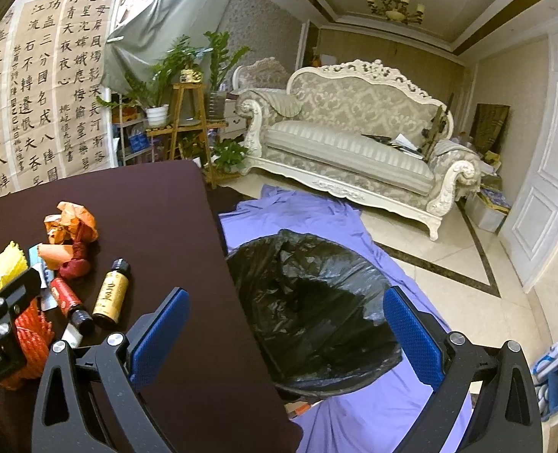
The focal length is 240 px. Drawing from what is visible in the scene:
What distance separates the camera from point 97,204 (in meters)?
0.258

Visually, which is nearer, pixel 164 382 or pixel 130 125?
pixel 164 382

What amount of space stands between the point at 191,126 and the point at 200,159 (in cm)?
29.4

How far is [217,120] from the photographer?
1.441 m

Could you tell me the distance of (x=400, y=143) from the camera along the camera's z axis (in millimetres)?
1572

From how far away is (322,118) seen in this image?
1.986 meters

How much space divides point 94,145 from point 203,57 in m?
0.854

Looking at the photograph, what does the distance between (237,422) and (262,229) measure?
1216 mm

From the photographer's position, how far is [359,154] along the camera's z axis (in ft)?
4.686

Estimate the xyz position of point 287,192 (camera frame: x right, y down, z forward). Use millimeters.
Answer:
(59, -245, 1709)

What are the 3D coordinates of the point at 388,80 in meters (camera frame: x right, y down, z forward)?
(1.019, -1.372, 1.720)

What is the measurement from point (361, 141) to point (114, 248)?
5.173ft

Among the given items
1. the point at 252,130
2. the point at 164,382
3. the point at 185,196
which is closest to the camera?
the point at 164,382

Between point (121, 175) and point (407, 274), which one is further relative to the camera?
point (407, 274)

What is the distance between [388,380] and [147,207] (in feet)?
2.703

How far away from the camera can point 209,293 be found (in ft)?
0.580

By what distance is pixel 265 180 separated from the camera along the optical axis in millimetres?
1860

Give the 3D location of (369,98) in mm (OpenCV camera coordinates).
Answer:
(800, -1150, 1766)

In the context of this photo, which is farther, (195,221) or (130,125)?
(130,125)

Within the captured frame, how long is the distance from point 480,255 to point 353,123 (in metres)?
1.570

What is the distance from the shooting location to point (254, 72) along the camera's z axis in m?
2.933

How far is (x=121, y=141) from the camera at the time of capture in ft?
4.077

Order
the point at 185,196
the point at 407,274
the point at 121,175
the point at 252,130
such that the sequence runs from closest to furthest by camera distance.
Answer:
1. the point at 185,196
2. the point at 121,175
3. the point at 407,274
4. the point at 252,130
